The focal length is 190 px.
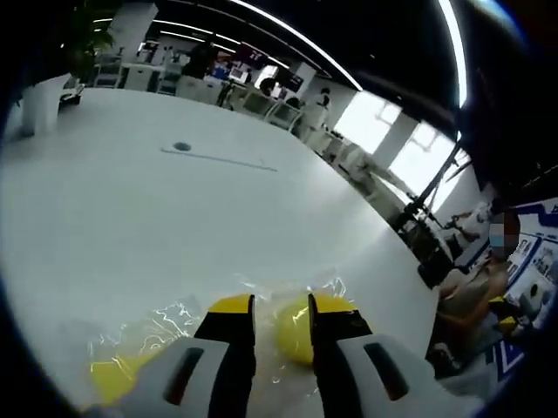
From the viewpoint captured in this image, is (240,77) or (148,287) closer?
(148,287)

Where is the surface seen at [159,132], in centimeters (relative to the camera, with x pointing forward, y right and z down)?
(33.5, -28.5, -17.8)

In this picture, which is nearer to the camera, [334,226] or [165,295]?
[165,295]

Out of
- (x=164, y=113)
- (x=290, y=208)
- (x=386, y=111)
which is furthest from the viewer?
(x=386, y=111)

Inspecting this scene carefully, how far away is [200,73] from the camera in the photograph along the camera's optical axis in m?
1.819

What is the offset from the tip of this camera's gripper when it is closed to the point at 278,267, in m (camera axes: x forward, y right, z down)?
(0.104, -0.002, 0.025)

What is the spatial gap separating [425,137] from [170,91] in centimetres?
550.8

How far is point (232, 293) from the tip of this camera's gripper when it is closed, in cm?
7.5

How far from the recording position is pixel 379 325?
0.717ft

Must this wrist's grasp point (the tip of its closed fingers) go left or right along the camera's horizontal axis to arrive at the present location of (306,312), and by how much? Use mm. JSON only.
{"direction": "right", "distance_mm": 24}

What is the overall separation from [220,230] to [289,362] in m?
0.177

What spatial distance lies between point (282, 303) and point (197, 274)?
0.322 feet

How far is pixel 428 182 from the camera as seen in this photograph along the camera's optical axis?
3.411 metres

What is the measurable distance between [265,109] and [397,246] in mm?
2337

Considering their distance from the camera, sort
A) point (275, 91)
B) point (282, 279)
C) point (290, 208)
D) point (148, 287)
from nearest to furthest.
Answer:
point (148, 287)
point (282, 279)
point (290, 208)
point (275, 91)

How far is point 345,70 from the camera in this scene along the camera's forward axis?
3734 millimetres

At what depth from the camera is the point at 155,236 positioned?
0.168 m

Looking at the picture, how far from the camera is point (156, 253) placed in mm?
154

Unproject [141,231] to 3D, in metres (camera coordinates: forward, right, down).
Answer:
(0.160, -0.156, 0.025)

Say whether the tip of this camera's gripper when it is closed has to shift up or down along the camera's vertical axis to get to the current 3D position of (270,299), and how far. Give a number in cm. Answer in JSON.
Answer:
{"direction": "down", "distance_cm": 4.9}

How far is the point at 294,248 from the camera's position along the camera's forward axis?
0.273 m

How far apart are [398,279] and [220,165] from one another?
47.8cm

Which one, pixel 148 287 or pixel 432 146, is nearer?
pixel 148 287

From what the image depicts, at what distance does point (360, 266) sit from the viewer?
32.3cm

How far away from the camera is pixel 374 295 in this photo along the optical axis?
0.888ft

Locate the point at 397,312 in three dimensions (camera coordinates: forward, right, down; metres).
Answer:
(0.260, 0.219, 0.197)

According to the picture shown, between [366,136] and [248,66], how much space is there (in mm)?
3664
